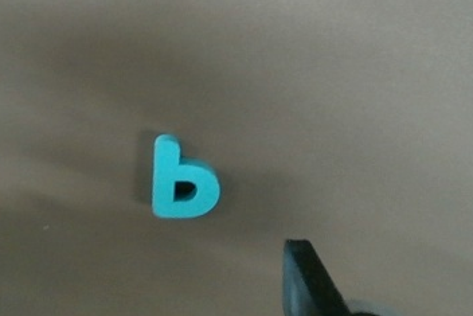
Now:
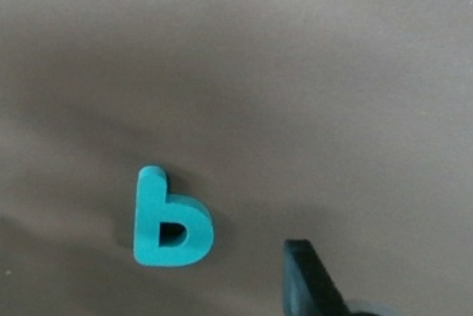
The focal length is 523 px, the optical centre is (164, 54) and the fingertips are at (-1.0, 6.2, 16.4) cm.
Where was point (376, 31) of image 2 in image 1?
[353, 16]
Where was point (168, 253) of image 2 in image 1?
[182, 207]
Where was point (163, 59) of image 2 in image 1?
[172, 42]
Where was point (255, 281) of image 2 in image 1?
[257, 231]
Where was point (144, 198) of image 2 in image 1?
[160, 161]
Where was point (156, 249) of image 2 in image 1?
[172, 204]
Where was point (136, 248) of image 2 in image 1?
[154, 203]
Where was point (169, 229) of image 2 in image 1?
[182, 186]
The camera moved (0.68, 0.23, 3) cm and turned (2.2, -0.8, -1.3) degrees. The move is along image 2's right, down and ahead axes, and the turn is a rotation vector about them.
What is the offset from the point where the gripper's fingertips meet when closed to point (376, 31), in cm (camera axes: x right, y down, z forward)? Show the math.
In image 1: (353, 16)
Lens distortion: small
Without the rotation = (353, 16) rotated by (-2.2, 0.8, 1.3) degrees = (362, 40)
Shift in x = 362 - 376 = -14 px
Pixels from centre = 362 - 164 = 198 px
Depth = (focal length * move right - pixels from centre * move ahead) / shift = (523 * 0.68 - 198 * 3) / (-14) = (355.64 - 594) / (-14) = -238.36 / (-14) = 17.0 cm
Right of the camera = (x - centre x) * depth / focal length = (376 - 164) * 17.0 / 523 = 6.9 cm
Down from the camera = (y - centre y) * depth / focal length = (31 - 54) * 17.0 / 523 = -0.7 cm
Offset = (right, down, depth) - fingertips = (6.9, -0.7, 17.0) - (-1.0, 6.2, 16.4) = (7.9, -6.9, 0.6) cm
Between the fingers? no
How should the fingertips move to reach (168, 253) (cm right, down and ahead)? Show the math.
In image 1: (182, 207)
Lens distortion: small
Without the rotation = (182, 207) rotated by (-2.2, 0.8, 1.3) degrees = (186, 230)
Shift in y = 230 - 253 = -23 px
Pixels from centre = 230 - 54 = 176 px
Depth = (focal length * move down - pixels from centre * move ahead) / shift = (523 * 0.23 - 176 * 3) / (-23) = (120.29 - 528) / (-23) = -407.71 / (-23) = 17.7 cm
Right of the camera = (x - centre x) * depth / focal length = (168 - 164) * 17.7 / 523 = 0.1 cm
Down from the camera = (y - centre y) * depth / focal length = (253 - 54) * 17.7 / 523 = 6.7 cm
Offset = (right, down, depth) - fingertips = (0.1, 6.7, 17.7) - (-1.0, 6.2, 16.4) = (1.1, 0.5, 1.3) cm
Between the fingers? maybe
